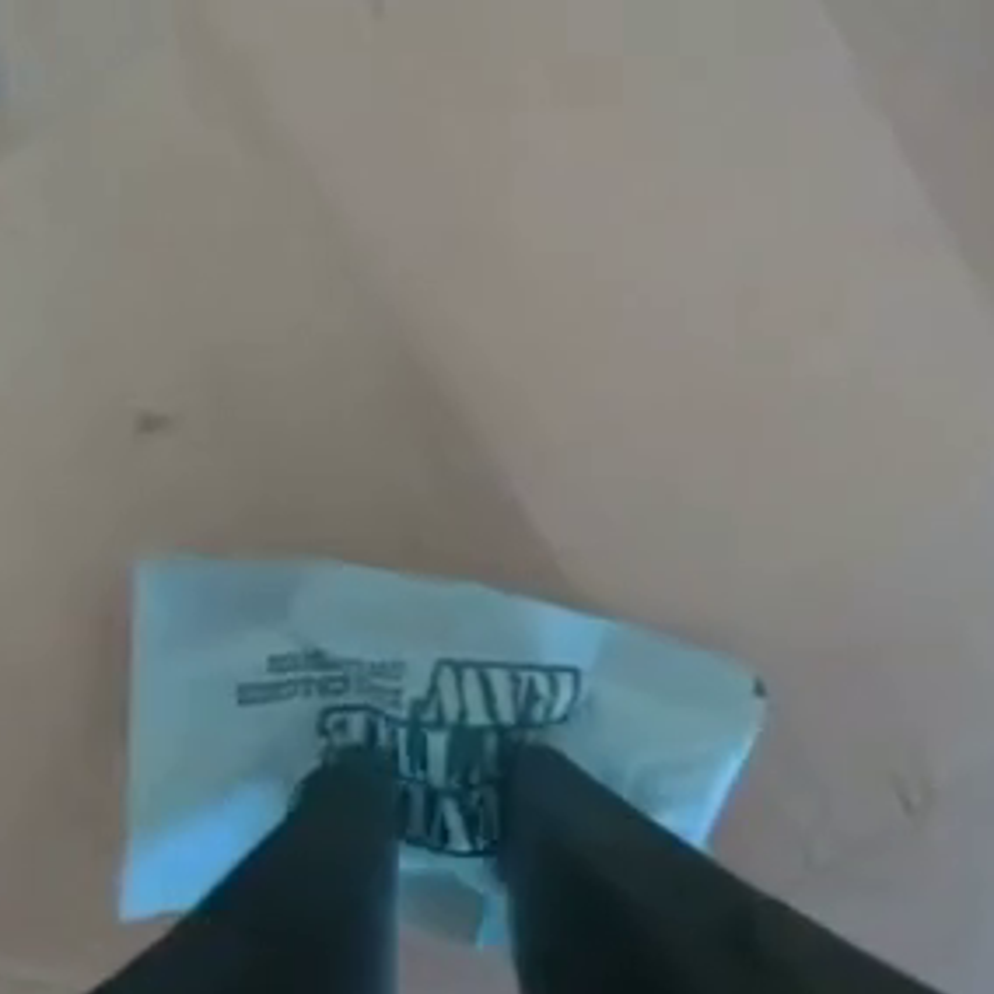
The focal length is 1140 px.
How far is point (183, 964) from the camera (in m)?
0.06
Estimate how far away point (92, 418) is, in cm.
9.6
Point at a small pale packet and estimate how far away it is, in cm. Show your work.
Position in the image: (309, 659)
Edge pixels: (428, 928), (455, 582)
Size in pixels = sqrt((455 - 428)^2 + (928 - 582)^2) = 347 px
True size: about 3.1 cm
Distance from the camera = focal length * true size / size in pixels = 1140 * 3.1 / 347 = 10.2 cm
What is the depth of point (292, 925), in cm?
6.9
